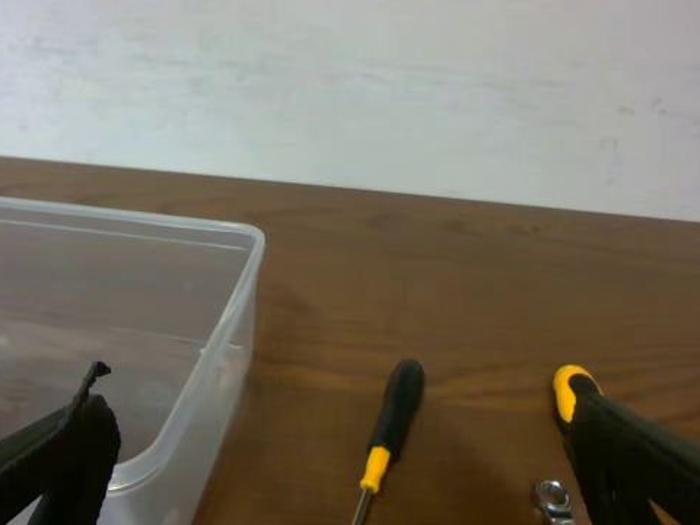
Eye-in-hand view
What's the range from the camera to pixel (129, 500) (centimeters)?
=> about 16.7 centimeters
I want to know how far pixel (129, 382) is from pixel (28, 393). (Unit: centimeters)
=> about 6.1 centimeters
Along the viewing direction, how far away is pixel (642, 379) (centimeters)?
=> about 35.8 centimeters
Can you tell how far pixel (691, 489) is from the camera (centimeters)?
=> about 6.5 centimeters
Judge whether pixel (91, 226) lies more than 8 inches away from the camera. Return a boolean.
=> true
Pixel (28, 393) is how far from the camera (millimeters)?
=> about 295 millimeters
